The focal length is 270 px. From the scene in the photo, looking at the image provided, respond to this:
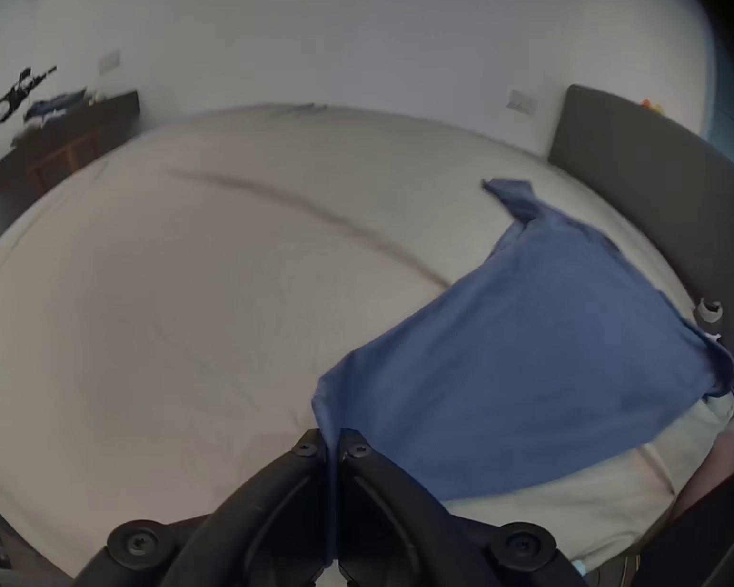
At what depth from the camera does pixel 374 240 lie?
248 millimetres

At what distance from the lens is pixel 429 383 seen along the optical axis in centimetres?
15.1

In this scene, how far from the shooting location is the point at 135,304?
161 millimetres

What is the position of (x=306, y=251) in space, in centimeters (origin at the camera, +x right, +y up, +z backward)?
(-5.1, 3.7, -22.6)

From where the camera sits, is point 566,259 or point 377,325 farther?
point 566,259

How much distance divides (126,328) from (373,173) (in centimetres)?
36.5

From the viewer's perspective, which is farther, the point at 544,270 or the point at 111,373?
the point at 544,270

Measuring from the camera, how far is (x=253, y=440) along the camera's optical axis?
114mm

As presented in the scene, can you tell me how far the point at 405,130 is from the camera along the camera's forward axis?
2.321 feet

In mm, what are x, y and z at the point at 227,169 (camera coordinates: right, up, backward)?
(-212, 201, -363)

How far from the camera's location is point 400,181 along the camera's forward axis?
36.9 cm

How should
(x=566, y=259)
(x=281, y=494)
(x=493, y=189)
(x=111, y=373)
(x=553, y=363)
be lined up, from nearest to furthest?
(x=281, y=494)
(x=111, y=373)
(x=553, y=363)
(x=566, y=259)
(x=493, y=189)

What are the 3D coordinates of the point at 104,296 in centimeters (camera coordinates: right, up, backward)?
(-22.7, 0.3, -16.0)

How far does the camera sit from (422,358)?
0.160 meters

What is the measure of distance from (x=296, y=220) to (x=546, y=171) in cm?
86.7

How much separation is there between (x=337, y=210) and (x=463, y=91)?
49.72 inches

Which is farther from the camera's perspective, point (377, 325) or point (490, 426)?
point (377, 325)

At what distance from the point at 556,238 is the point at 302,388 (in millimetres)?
373

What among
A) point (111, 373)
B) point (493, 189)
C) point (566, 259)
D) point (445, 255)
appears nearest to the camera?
point (111, 373)

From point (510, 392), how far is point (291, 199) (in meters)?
0.285

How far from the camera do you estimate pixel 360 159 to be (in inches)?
16.83

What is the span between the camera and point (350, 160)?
42.0 centimetres

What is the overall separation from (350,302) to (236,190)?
239 mm
